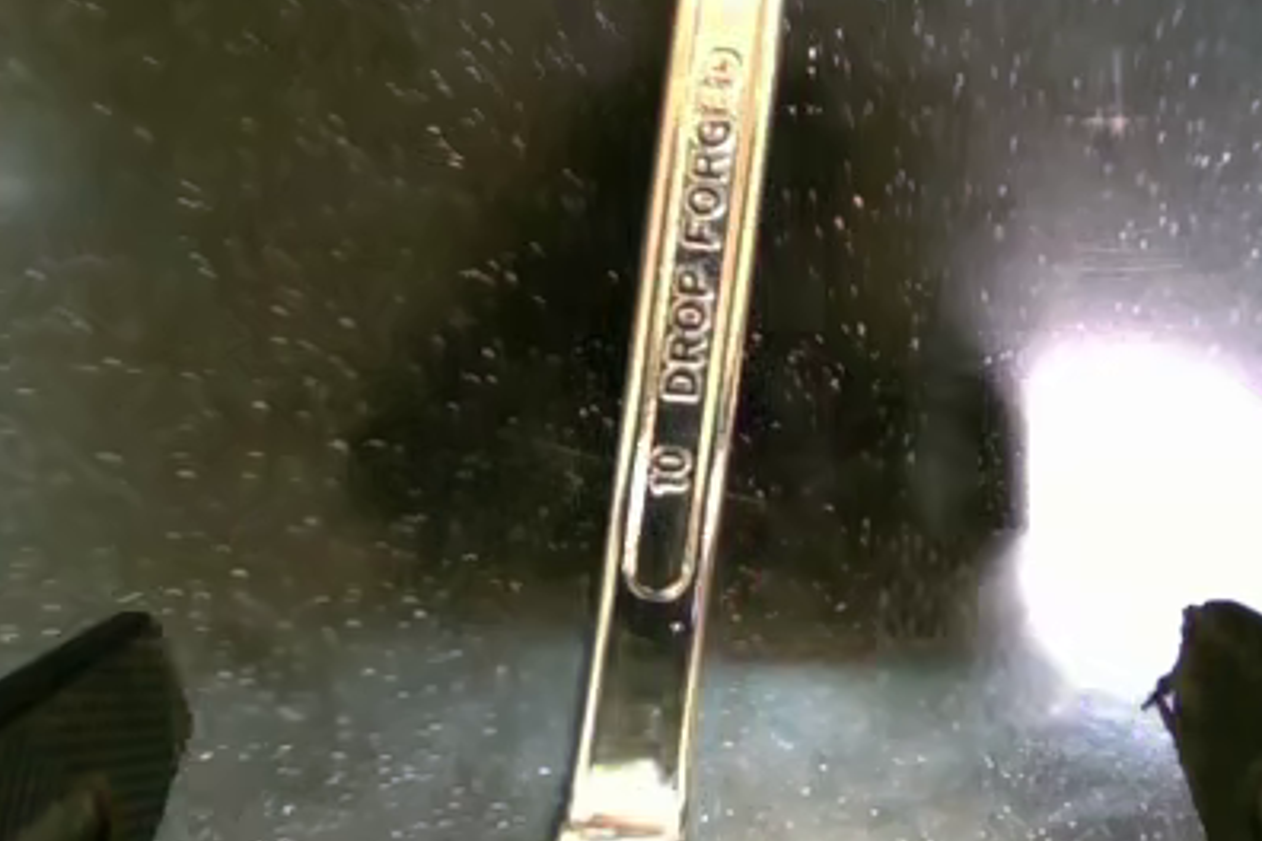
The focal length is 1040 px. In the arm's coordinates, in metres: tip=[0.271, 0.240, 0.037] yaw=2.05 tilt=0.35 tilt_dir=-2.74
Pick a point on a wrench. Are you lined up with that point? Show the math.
Wrench: pixel (696, 265)
Where the gripper would land: (661, 572)
Offset right in the picture ≈ 0.003 m
Offset up in the picture ≈ 0.037 m
Picture right, in the arm's axes = (cos(yaw), sin(yaw)) = (cos(2.05), sin(2.05)) = (-0.461, 0.887)
Picture up, in the arm's axes = (-sin(yaw), cos(yaw)) = (-0.887, -0.461)
Move = offset right × picture right + offset up × picture up = 0.003 × (-0.461, 0.887) + 0.037 × (-0.887, -0.461) = (-0.034, -0.014) m
Target = tip + move = (0.271, 0.240) + (-0.034, -0.014) = (0.237, 0.226) m
Length of the move = √((-0.034)² + (-0.014)²) = 0.037 m
Lined up (within 0.02 m)? 0.037 ≥ 0.02, so no
